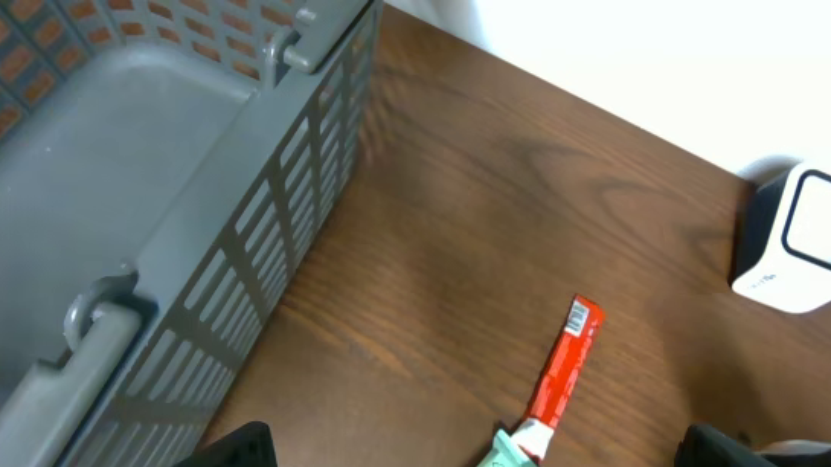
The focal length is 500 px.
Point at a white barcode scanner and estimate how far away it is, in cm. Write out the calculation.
Pixel: (805, 211)
Endpoints: (776, 306), (821, 172)
Size in the image = √((821 - 776)² + (306 - 172)²) = 141 px
Actual size ≈ 13.4 cm
Depth = focal length · actual size / size in the image = 500 · 13.4 / 141 = 47.5 cm
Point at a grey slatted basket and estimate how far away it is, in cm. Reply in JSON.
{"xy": [168, 165], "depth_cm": 40.7}
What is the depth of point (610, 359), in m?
0.453
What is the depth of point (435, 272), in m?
0.446
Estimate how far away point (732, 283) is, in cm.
50.0
